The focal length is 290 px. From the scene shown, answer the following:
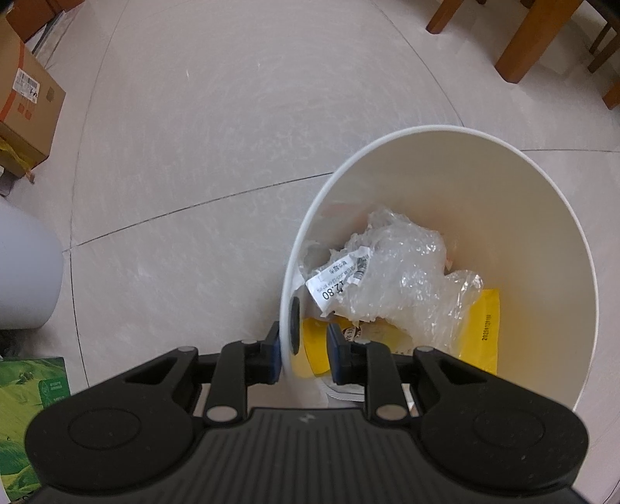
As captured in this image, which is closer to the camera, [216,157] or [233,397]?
[233,397]

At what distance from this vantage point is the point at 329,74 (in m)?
0.457

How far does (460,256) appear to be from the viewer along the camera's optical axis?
235mm

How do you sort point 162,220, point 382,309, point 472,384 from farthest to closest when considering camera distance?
point 162,220, point 382,309, point 472,384

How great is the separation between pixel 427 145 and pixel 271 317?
0.288m

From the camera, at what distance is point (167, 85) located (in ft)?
1.507

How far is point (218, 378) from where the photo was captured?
0.075 meters

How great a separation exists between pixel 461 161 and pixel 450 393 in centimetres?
16.3

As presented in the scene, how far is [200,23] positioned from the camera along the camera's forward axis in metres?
0.504

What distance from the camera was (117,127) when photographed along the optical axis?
0.442 meters

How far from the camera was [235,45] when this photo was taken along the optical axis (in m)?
0.480

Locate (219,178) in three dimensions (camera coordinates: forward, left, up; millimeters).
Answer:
(414, 138, 124)

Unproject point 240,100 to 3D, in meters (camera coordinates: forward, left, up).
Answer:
(0.445, 0.122, 0.281)

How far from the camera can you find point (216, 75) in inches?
18.12

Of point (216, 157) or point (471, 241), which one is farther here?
point (216, 157)

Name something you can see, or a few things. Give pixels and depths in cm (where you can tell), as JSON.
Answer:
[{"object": "white cylinder", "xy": [22, 272]}, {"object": "white trash bin", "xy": [522, 232], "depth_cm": 17.9}, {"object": "yellow packet", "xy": [481, 333], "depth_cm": 20.3}, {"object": "green box", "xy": [28, 388]}]

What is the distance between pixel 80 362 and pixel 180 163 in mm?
388

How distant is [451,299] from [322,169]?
28.9cm
